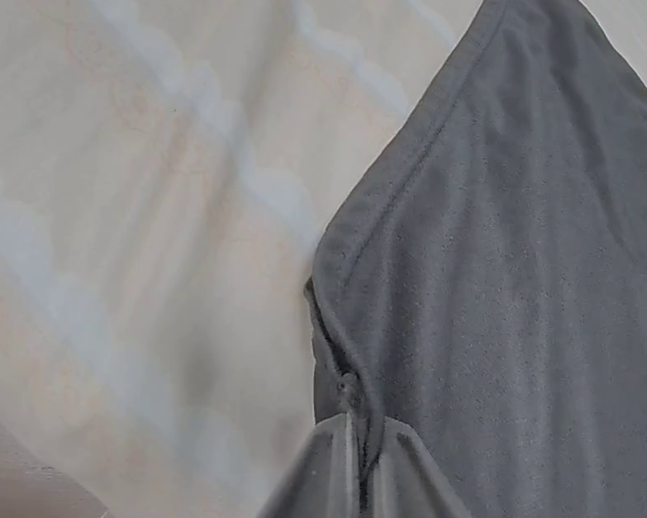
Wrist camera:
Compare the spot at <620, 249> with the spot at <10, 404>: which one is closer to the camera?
spot at <10, 404>
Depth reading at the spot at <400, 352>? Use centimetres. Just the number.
14.2
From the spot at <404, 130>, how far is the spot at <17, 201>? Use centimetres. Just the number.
14.7
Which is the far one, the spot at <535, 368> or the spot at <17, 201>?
spot at <535, 368>
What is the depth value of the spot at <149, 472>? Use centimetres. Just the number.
11.3
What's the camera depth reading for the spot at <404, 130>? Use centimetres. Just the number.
17.7
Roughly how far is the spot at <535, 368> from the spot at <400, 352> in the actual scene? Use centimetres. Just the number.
6.7
